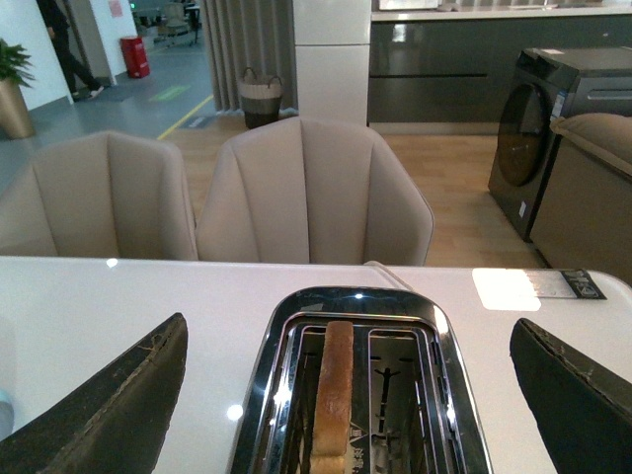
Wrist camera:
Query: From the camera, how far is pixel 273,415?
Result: about 0.251m
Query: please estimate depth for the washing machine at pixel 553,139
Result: about 1.723m
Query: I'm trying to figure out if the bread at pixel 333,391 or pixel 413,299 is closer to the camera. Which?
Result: the bread at pixel 333,391
